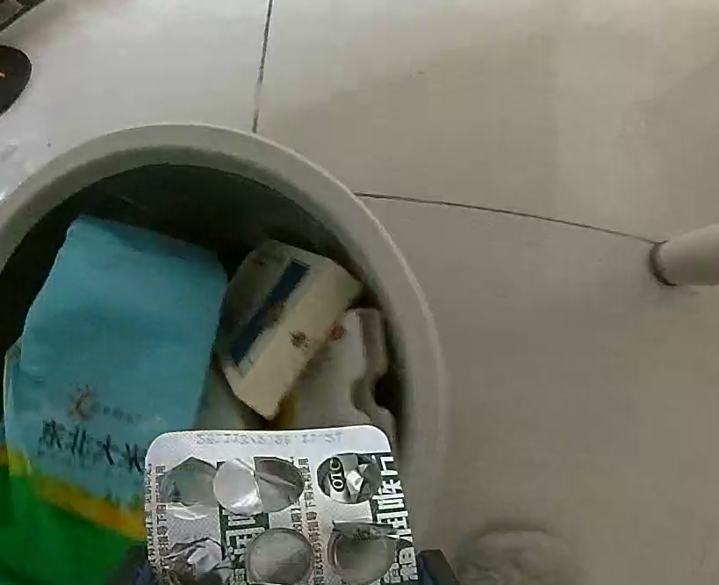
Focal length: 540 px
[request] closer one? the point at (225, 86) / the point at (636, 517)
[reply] point at (636, 517)
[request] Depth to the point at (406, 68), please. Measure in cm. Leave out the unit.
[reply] 47.6
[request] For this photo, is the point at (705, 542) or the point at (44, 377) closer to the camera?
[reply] point at (44, 377)
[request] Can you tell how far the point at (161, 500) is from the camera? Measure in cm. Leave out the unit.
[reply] 10.5
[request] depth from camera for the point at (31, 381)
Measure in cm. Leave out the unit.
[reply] 21.5
